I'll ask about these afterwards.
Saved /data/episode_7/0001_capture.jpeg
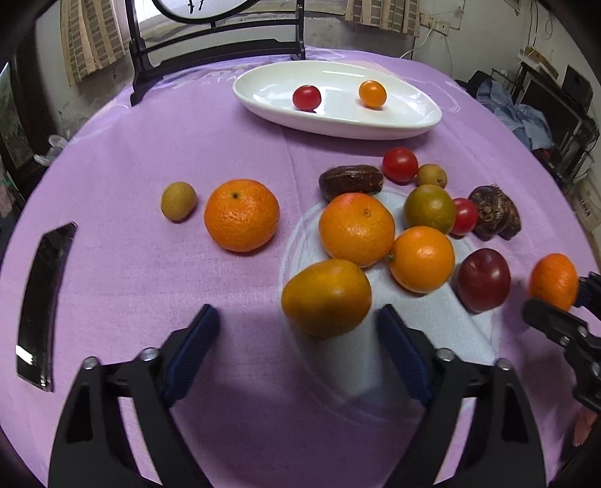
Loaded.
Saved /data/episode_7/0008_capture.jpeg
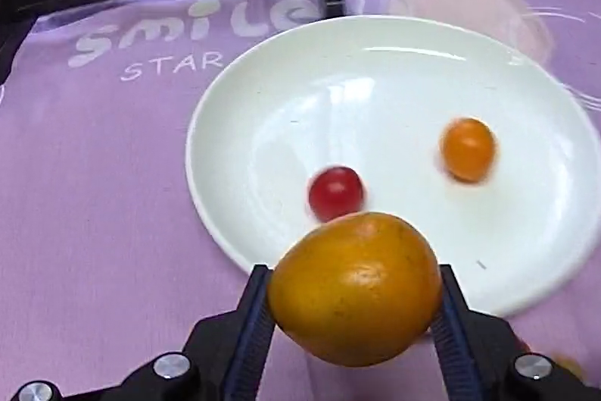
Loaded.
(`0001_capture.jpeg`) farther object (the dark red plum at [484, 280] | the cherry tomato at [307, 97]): the cherry tomato
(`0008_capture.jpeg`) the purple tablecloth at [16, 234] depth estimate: 24.6 cm
